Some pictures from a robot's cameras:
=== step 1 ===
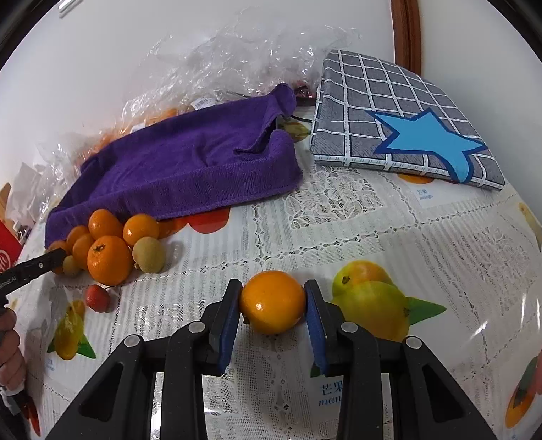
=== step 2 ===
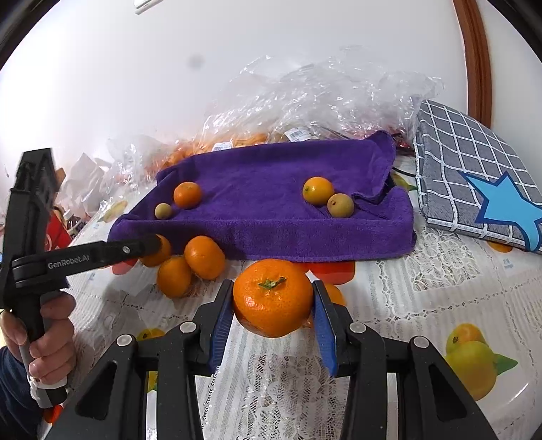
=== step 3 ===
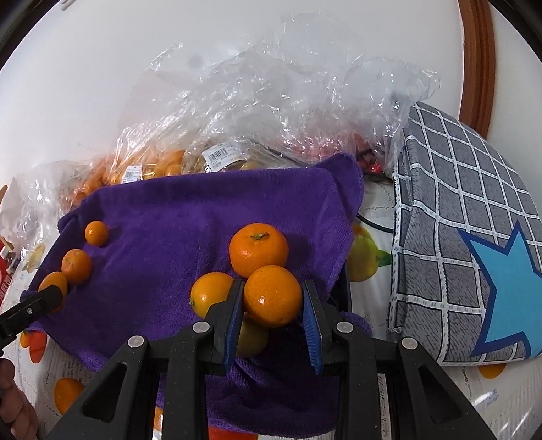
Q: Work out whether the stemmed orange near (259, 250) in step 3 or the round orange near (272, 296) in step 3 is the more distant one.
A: It would be the stemmed orange.
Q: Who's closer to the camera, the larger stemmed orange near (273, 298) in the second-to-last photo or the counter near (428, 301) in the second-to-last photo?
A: That's the larger stemmed orange.
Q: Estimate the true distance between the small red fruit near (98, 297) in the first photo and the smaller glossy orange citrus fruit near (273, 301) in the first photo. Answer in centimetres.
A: They're about 14.2 centimetres apart.
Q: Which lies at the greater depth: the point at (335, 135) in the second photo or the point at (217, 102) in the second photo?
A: The point at (217, 102) in the second photo is the more distant one.
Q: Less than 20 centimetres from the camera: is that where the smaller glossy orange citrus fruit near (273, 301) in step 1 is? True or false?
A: true
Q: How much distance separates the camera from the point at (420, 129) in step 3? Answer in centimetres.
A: 19.7 centimetres.
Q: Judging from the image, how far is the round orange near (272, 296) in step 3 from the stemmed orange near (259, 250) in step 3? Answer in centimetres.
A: Close to 4.9 centimetres.
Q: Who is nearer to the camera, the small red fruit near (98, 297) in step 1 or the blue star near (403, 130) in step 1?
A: The small red fruit sits closer.
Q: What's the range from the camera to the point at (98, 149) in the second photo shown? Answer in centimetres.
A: Maybe 58.1 centimetres.
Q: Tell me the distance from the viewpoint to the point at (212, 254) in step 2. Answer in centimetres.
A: Looks like 17.5 centimetres.
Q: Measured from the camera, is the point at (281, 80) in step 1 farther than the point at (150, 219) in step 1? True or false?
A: true
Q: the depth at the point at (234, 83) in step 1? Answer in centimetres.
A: Looks like 34.2 centimetres.
